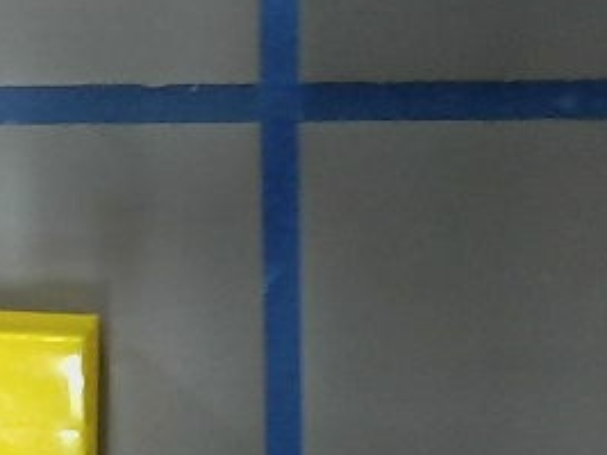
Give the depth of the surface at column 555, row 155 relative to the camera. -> About 11.1 in
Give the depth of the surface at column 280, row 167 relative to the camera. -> About 10.8 in
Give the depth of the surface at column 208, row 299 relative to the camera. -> About 10.8 in
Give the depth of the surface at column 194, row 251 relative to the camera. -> About 10.8 in
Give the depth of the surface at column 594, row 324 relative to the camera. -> About 11.3 in
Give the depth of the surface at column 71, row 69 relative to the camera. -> About 10.5 in
